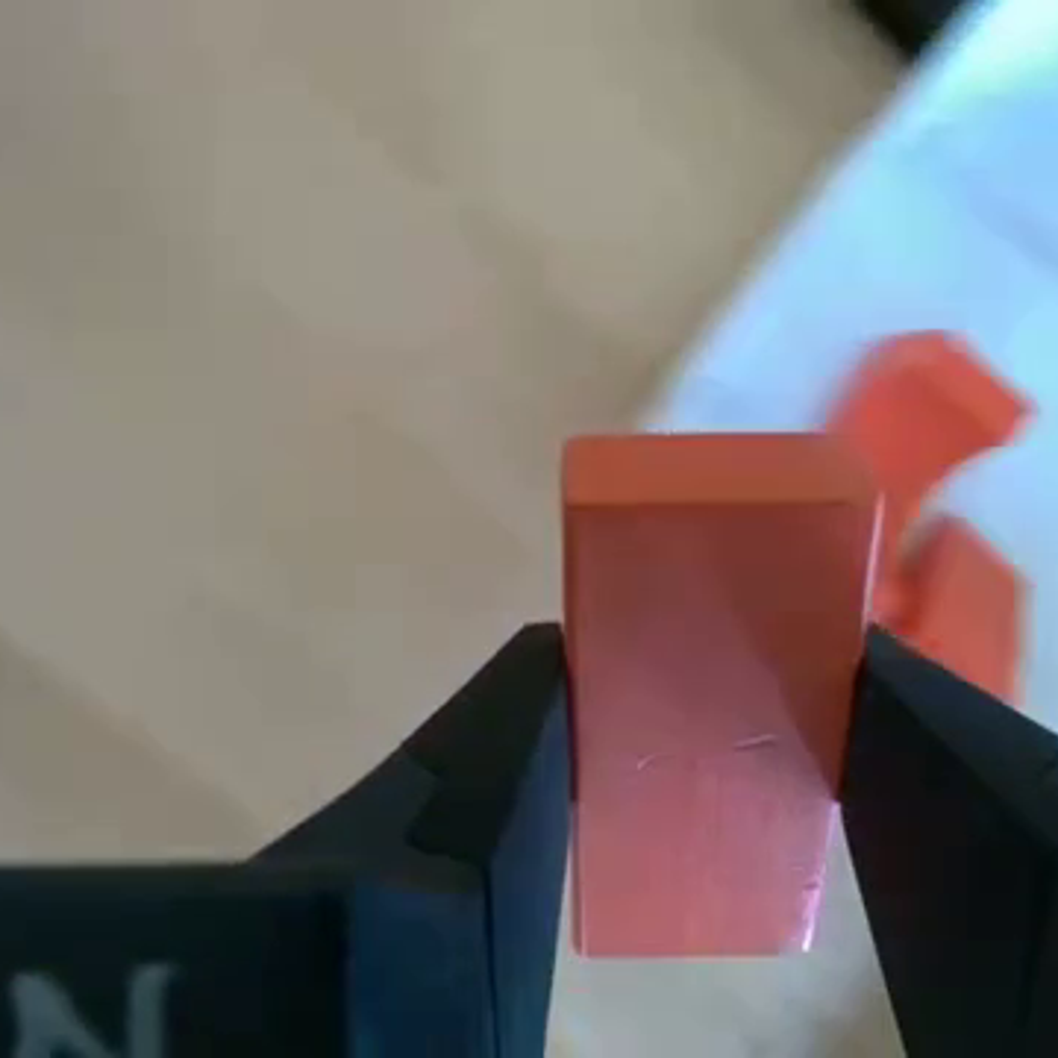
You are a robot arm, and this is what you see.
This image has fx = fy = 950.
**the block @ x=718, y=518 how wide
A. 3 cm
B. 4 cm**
A

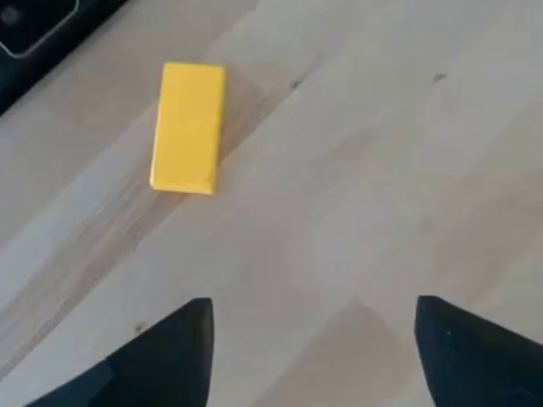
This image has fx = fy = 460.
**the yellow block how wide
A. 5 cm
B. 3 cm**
B

